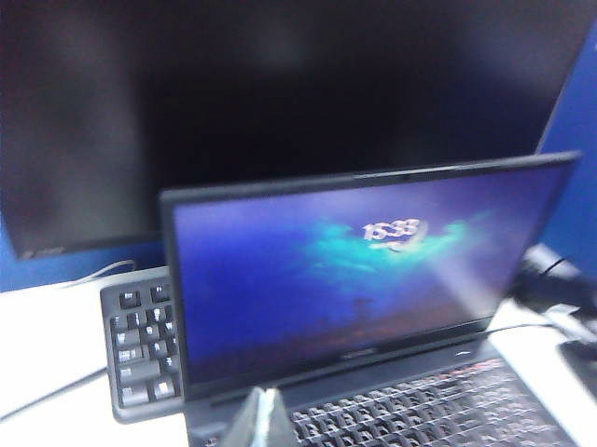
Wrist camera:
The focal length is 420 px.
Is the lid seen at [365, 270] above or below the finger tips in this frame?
above
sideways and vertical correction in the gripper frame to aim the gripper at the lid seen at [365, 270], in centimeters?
right by 6.0 cm, then down by 14.1 cm
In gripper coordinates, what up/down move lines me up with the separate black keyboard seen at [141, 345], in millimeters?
down by 242 mm
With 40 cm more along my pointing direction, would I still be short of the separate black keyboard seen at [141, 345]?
no
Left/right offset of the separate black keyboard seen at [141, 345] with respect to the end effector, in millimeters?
left by 163 mm
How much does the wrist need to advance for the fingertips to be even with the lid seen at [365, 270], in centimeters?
24.8 cm
